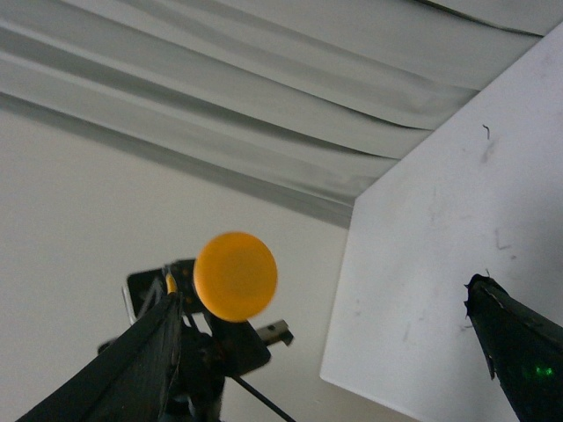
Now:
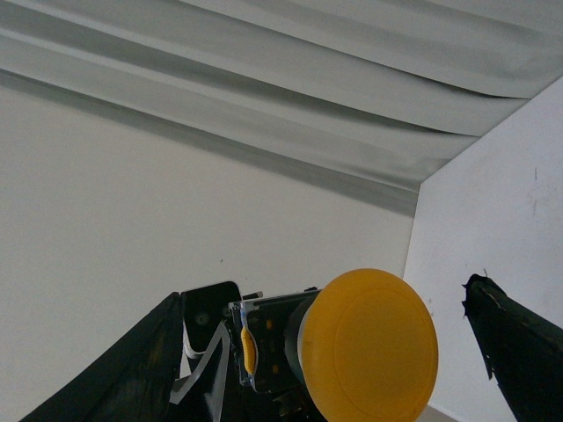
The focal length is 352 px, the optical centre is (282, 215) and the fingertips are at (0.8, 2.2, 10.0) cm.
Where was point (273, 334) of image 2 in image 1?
[186, 278]
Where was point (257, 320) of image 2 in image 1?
[177, 269]
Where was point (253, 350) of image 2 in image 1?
[173, 284]
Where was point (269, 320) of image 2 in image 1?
[185, 270]
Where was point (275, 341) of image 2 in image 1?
[188, 282]
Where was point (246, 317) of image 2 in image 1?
[170, 269]
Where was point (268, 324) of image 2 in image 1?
[184, 272]
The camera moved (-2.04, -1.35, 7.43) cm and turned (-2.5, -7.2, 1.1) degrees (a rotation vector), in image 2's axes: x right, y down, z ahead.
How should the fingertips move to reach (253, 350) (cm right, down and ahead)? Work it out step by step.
Same point in image 1: (173, 284)
Lens distortion: small
Without the rotation = (173, 284) rotated by (2.5, 7.2, -1.1) degrees = (222, 268)
Shift in y = 268 - 350 = -82 px
Pixels from centre = 268 - 215 = 53 px
Depth = (focal length · move down - pixels from centre · move ahead) / shift = (352 · (-1.35) - 53 · 7.43) / (-82) = (-475.2 - 393.79) / (-82) = -868.99 / (-82) = 10.6 cm
Right of the camera = (x - centre x) · depth / focal length = (253 - 282) · 10.6 / 352 = -0.9 cm
Down from the camera = (y - centre y) · depth / focal length = (350 - 215) · 10.6 / 352 = 4.1 cm
From the fingertips = (right, down, depth) - fingertips = (-0.9, 4.1, 10.6) - (0.8, 2.2, 10.0) = (-1.7, 1.9, 0.6) cm
If I closed now, would that point be between the fingertips? no
